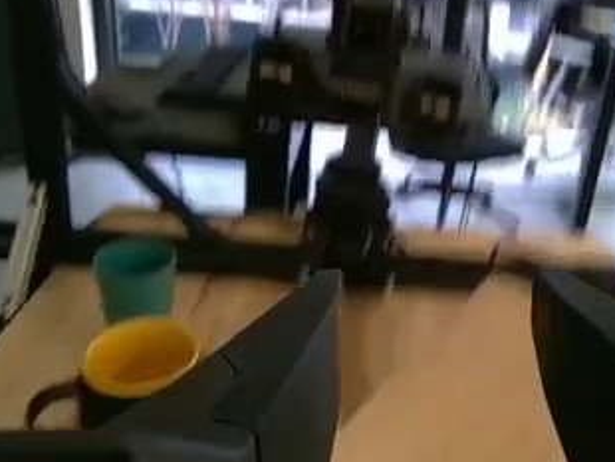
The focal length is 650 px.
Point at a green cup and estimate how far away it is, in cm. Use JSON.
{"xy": [131, 264], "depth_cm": 67.7}
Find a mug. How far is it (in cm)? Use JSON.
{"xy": [141, 353], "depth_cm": 53.3}
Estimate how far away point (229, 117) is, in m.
1.198
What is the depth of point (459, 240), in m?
0.968
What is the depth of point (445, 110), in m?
0.592
